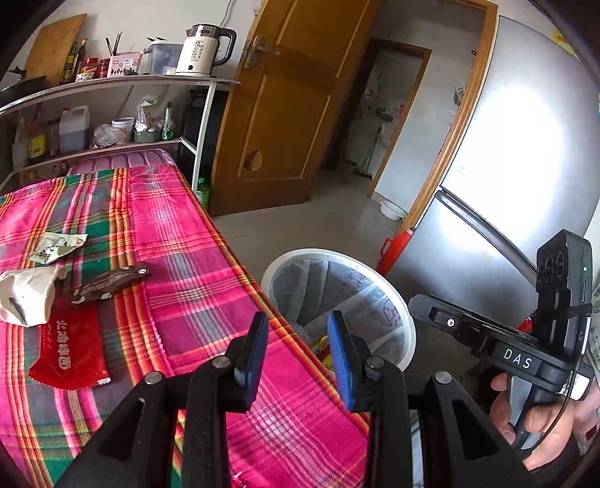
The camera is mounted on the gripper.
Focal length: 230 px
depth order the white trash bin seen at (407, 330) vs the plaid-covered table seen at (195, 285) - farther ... The white trash bin.
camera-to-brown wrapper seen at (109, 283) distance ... 15.8cm.
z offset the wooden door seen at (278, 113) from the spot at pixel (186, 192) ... 70.5cm.
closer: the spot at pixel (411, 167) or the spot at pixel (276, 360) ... The spot at pixel (276, 360).
